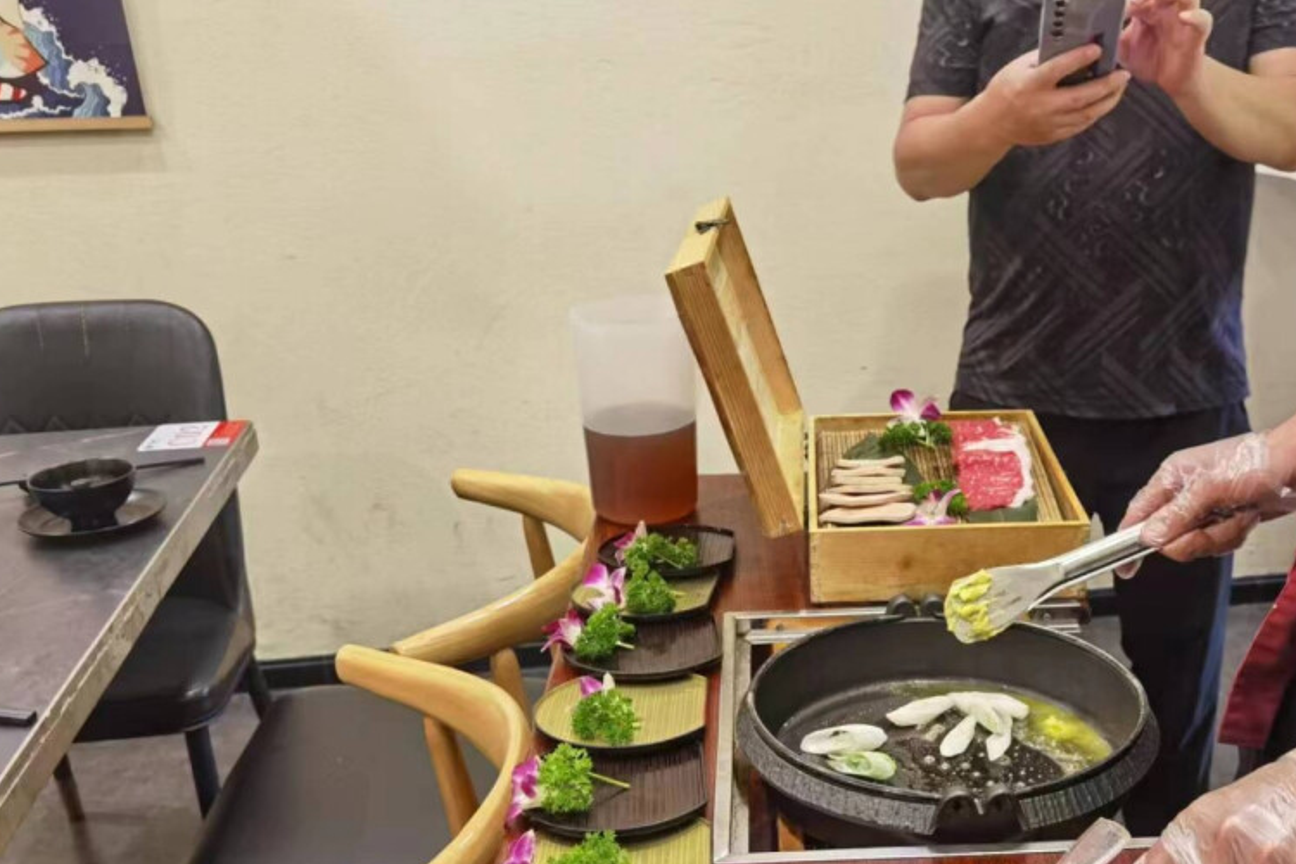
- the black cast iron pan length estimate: 1 ft
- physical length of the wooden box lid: 1 ft
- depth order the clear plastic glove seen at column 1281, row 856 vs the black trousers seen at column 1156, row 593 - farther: the black trousers
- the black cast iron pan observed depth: 4 ft
